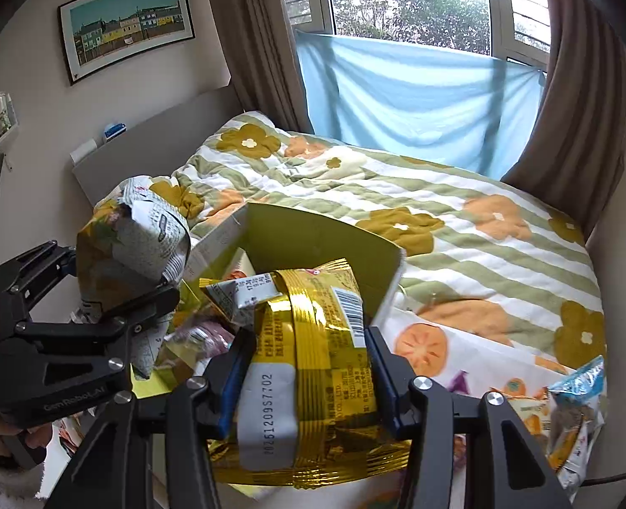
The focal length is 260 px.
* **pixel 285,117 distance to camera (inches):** 53.6
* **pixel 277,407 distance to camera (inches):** 3.1
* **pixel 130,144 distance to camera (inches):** 34.1
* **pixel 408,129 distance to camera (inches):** 47.8
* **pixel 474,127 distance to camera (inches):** 39.6
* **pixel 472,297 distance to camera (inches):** 21.9
